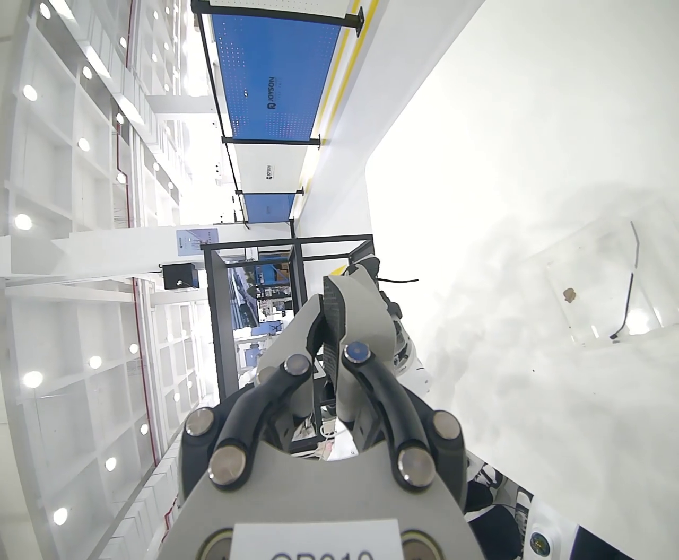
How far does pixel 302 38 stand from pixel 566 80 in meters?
2.130

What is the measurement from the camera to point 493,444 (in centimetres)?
34.6

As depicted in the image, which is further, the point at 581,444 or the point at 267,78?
the point at 267,78

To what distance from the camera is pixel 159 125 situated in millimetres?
3720

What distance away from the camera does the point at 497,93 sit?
0.283m

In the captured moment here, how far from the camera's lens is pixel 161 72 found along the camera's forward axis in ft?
12.806

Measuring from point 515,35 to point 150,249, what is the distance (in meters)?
3.409

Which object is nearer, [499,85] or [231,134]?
[499,85]

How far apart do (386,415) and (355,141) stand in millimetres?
2368

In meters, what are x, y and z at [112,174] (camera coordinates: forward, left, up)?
(3.264, 3.057, 1.453)

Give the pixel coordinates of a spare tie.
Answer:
[629,296]

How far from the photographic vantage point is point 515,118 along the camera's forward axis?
26.7 centimetres

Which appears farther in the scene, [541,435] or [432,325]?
[432,325]

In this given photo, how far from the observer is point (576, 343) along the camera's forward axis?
23.6cm

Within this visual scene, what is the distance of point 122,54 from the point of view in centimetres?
306.0

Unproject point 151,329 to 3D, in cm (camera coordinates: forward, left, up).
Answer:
(375.9, 277.6, -75.1)

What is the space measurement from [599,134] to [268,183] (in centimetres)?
358.4

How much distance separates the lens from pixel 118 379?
322.8 centimetres
